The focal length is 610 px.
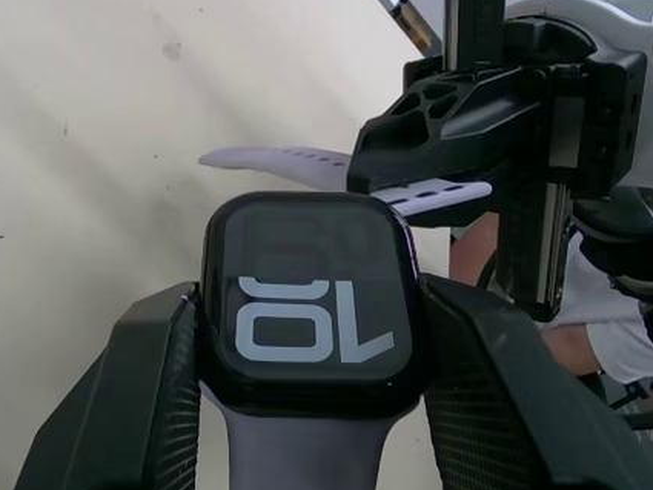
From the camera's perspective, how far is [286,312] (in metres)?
0.091

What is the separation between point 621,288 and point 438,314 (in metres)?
0.302

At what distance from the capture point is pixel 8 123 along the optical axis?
17.5cm

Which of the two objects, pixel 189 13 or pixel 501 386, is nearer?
pixel 501 386

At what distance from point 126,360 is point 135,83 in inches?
7.27

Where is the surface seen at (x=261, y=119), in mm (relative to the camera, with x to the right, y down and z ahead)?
(-32, -61, 292)

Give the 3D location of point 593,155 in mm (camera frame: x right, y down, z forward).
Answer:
(71, -24, 170)

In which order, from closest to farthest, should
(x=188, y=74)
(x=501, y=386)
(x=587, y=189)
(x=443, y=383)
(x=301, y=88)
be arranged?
(x=501, y=386)
(x=443, y=383)
(x=587, y=189)
(x=188, y=74)
(x=301, y=88)

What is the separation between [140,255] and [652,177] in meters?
0.152

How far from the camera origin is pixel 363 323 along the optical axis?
9.1 cm

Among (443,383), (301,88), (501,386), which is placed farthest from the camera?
(301,88)

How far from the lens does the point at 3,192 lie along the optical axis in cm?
16.2

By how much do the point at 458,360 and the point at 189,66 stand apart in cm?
22.3

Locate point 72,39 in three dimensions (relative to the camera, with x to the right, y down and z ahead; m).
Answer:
(-0.094, -0.077, 0.215)

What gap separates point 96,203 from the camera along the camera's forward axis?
186mm

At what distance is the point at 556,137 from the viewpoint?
17.2cm

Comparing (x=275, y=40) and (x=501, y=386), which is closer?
(x=501, y=386)

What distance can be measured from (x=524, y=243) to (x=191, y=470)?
13.9 centimetres

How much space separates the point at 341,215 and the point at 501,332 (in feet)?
0.120

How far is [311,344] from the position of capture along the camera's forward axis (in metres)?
0.088

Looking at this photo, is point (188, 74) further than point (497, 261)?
Yes

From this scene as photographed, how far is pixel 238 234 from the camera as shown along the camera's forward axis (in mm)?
99

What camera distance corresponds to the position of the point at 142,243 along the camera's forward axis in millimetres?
193
